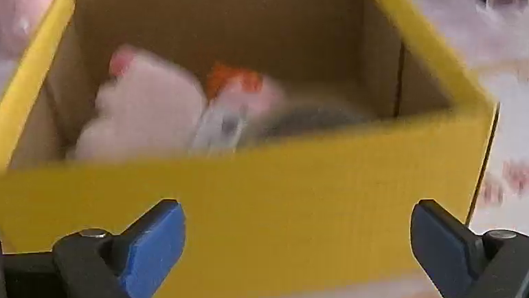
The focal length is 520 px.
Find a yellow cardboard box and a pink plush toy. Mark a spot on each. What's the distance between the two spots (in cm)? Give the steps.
Yellow cardboard box: at (311, 212), depth ≈ 22.6 cm
Pink plush toy: at (150, 109), depth ≈ 30.7 cm
Gap across the image ≈ 10.4 cm
Depth gap = 30.7 - 22.6 = 8.1 cm
Distance = sqrt(gap across the image^2 + depth gap^2) = sqrt(10.4^2 + 8.1^2) = 13.2 cm
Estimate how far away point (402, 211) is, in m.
0.238
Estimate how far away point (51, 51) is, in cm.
30.4
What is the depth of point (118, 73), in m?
0.314
